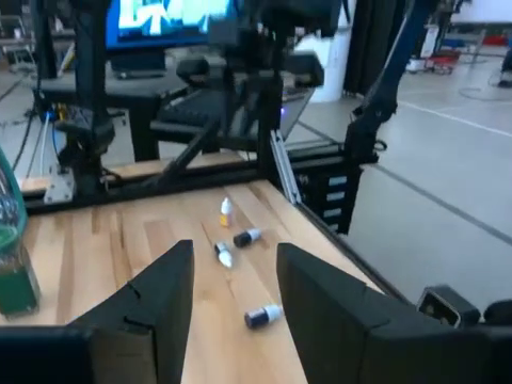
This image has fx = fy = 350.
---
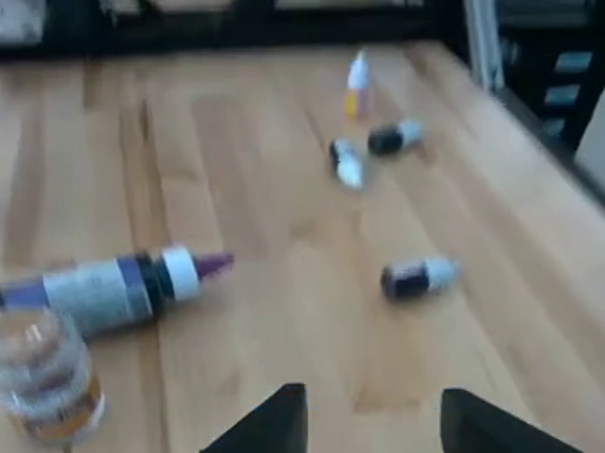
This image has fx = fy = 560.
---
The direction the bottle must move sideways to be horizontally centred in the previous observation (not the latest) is right.
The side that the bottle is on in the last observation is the left.
